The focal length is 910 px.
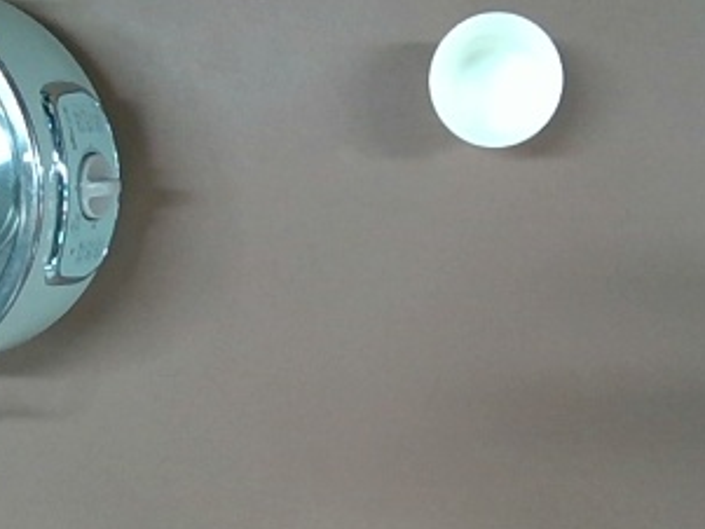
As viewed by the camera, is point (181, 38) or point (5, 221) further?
point (181, 38)

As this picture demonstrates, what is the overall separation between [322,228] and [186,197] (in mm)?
97

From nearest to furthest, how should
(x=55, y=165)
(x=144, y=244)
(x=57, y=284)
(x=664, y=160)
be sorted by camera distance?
(x=55, y=165)
(x=57, y=284)
(x=664, y=160)
(x=144, y=244)

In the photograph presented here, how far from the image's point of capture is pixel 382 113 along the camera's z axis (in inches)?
24.31

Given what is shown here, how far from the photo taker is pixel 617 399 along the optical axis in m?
0.626

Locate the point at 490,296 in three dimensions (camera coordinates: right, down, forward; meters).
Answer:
(0.096, 0.022, 0.626)

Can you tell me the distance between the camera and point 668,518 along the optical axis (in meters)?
0.634

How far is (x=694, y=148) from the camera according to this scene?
0.599 metres

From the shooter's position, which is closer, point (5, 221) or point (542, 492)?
point (5, 221)

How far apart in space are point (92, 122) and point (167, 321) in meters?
0.158

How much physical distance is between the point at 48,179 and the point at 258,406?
22.8 centimetres

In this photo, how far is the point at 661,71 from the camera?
0.595m

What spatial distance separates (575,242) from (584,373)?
0.092 meters

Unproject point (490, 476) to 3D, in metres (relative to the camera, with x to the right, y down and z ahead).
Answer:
(0.099, 0.152, 0.642)

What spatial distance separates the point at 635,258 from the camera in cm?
61.2

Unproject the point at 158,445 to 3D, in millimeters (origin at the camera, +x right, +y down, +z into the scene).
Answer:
(-141, 132, 664)

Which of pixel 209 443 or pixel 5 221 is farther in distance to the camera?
pixel 209 443

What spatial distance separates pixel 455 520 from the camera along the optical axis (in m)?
0.649

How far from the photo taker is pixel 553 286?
0.621 m

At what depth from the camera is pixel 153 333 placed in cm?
65.3

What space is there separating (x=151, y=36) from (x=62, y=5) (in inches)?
2.55

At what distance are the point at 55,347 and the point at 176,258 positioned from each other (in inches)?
4.44

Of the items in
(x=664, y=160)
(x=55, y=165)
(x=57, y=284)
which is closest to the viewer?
(x=55, y=165)
